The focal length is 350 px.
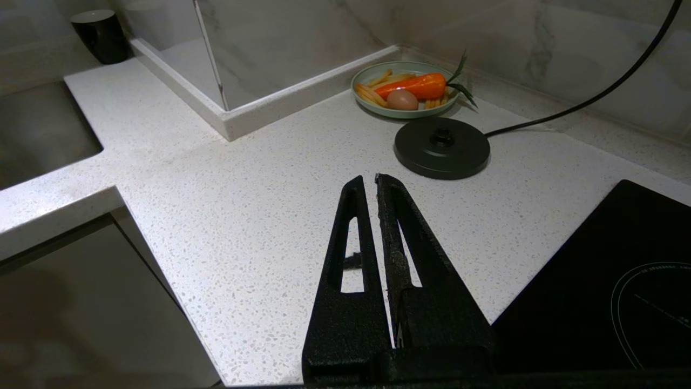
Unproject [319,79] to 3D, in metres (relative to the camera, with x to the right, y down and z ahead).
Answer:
(-0.049, -0.215, 0.639)

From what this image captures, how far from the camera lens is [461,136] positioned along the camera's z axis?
0.53 meters

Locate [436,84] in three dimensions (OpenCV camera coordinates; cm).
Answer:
(15.4, -19.2, 59.9)

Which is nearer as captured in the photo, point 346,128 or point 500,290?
point 500,290

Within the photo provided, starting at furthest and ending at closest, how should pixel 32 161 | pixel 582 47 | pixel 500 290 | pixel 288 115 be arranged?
pixel 32 161 → pixel 288 115 → pixel 582 47 → pixel 500 290

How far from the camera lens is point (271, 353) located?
32.0 cm

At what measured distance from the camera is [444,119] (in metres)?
0.57

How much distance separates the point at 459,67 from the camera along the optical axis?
599 millimetres

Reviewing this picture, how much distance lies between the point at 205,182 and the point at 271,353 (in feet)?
0.91

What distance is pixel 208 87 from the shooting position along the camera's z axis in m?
0.57

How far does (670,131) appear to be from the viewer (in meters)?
0.47

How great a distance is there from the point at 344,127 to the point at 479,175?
23.4 cm

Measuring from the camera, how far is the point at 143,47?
2.542 feet

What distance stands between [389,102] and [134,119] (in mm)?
462

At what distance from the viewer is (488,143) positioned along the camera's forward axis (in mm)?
513

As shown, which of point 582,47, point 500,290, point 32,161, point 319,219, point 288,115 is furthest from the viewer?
point 32,161

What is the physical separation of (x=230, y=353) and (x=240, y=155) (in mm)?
310

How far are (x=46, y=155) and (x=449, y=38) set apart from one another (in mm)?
956

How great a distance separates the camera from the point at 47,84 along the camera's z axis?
77.1 cm

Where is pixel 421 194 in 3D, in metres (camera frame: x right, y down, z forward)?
(0.099, -0.002, 0.462)

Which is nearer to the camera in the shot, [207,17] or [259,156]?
[207,17]

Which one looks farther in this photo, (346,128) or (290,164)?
(346,128)

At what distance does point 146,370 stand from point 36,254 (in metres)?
0.42
